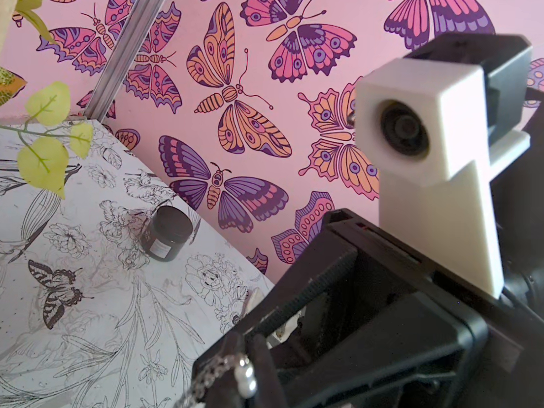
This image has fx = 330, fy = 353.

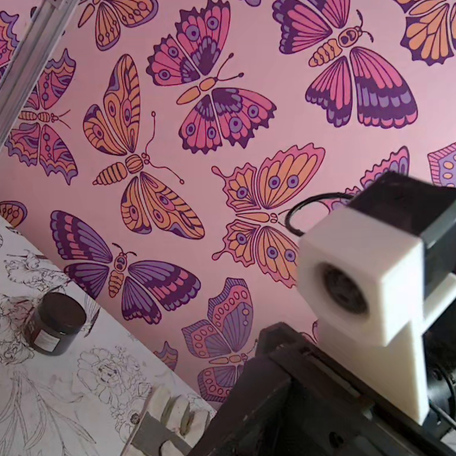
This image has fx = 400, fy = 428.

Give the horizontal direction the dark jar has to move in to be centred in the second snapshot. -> Right
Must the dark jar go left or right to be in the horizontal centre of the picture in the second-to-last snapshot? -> Right
